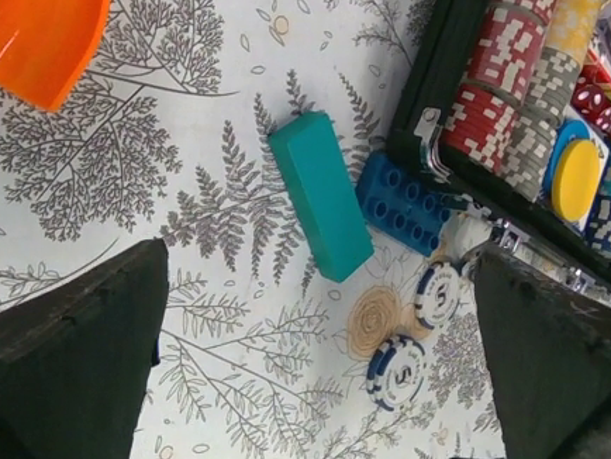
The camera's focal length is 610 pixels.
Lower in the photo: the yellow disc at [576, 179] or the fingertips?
The fingertips.

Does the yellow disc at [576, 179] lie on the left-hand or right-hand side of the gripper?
Right.

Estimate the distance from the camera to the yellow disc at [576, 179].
14.1 inches.

